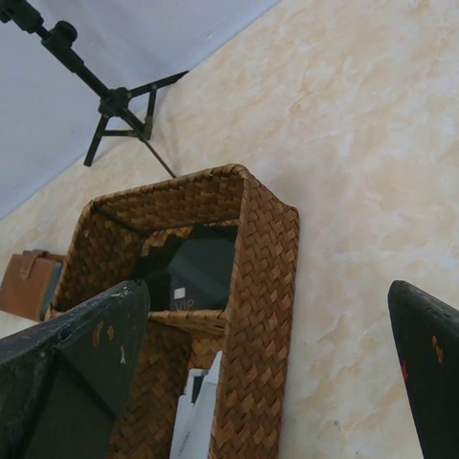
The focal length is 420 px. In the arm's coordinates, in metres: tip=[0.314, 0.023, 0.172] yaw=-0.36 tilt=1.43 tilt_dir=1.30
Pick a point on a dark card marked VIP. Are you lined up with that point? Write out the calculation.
Dark card marked VIP: at (195, 273)
Spot straight below the gripper: (393, 372)
Offset right in the image ~ -0.154 m
Offset up in the image ~ 0.096 m
Image right, in the arm's axes = (cos(yaw), sin(yaw)) = (cos(-0.36), sin(-0.36)) = (0.936, -0.352)
Image up, in the arm's axes = (-sin(yaw), cos(yaw)) = (0.352, 0.936)
Move = offset right * image right + offset up * image up = -0.154 * (0.936, -0.352) + 0.096 * (0.352, 0.936) = (-0.110, 0.144) m
Goal = tip + move = (0.314, 0.023) + (-0.110, 0.144) = (0.204, 0.167) m
Length of the move = sqrt((-0.110)**2 + 0.144**2) = 0.181 m
Lined up (within 0.02 m)? 0.181 >= 0.02, so no
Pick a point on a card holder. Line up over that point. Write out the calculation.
Card holder: at (28, 284)
Spot straight below the gripper: (393, 372)
Offset right in the image ~ -0.402 m
Offset up in the image ~ 0.134 m
Image right, in the arm's axes = (cos(yaw), sin(yaw)) = (cos(-0.36), sin(-0.36)) = (0.936, -0.352)
Image up, in the arm's axes = (-sin(yaw), cos(yaw)) = (0.352, 0.936)
Move = offset right * image right + offset up * image up = -0.402 * (0.936, -0.352) + 0.134 * (0.352, 0.936) = (-0.329, 0.267) m
Goal = tip + move = (0.314, 0.023) + (-0.329, 0.267) = (-0.015, 0.290) m
Length of the move = sqrt((-0.329)**2 + 0.267**2) = 0.424 m
Already lined up (within 0.02 m)? 0.424 >= 0.02, so no
